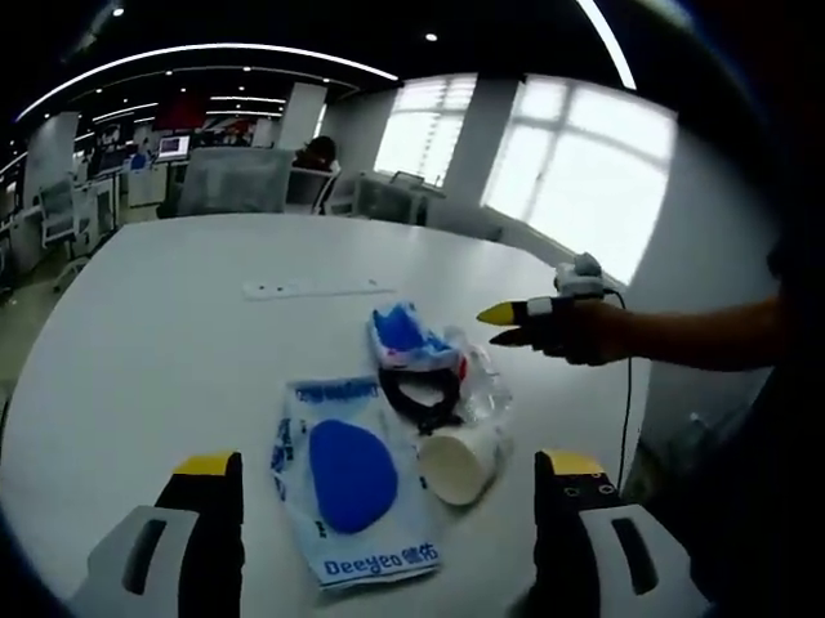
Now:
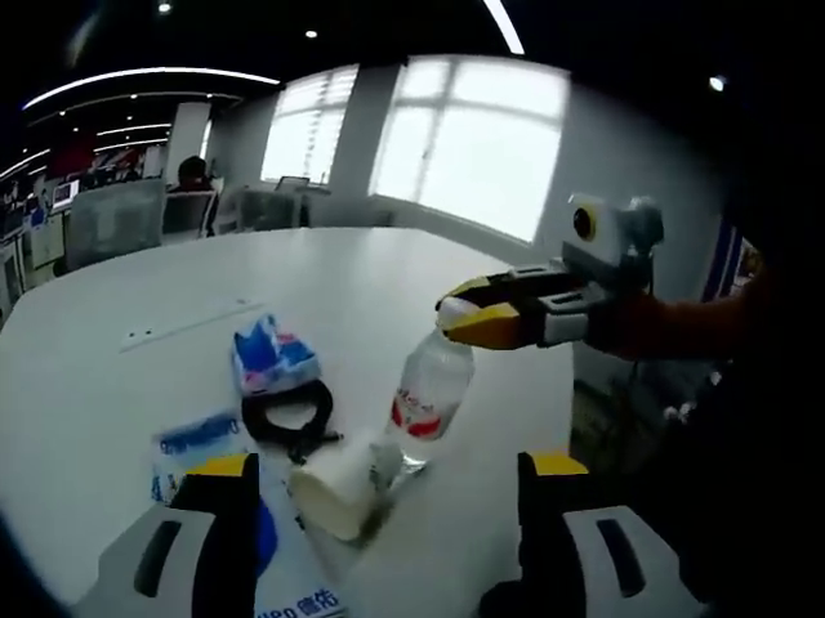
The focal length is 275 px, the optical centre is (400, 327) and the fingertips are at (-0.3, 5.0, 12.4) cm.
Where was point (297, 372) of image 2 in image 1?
[438, 358]
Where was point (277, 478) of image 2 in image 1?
[408, 443]
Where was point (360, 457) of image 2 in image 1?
[487, 436]
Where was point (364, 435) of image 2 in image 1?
[489, 421]
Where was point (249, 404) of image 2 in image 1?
[385, 376]
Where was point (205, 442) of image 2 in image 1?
[343, 399]
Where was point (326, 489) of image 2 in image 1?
[467, 455]
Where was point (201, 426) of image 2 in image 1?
[343, 384]
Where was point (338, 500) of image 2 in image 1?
[476, 464]
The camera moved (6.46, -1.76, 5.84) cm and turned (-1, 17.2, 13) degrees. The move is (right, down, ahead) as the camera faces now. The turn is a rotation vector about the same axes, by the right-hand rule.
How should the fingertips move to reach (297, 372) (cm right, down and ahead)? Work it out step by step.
Match in image 1: (438, 358)
Lens distortion: too large to triangulate
Estimated depth ≈ 28.8 cm
Right of the camera ≈ -11.5 cm
Down from the camera ≈ 5.0 cm
From the fingertips = (right, down, depth) − fingertips = (-11.5, 5.0, 28.8) − (-0.3, 5.0, 12.4) = (-11.2, 0.0, 16.4) cm
Is that point where the fingertips would close? no
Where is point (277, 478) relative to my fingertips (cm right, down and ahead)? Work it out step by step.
Match in image 1: (408, 443)
Lens distortion: too large to triangulate
Estimated depth ≈ 20.3 cm
Right of the camera ≈ -11.1 cm
Down from the camera ≈ 13.6 cm
From the fingertips = (right, down, depth) − fingertips = (-11.1, 13.6, 20.3) − (-0.3, 5.0, 12.4) = (-10.8, 8.6, 7.9) cm
Is that point where the fingertips would close? no
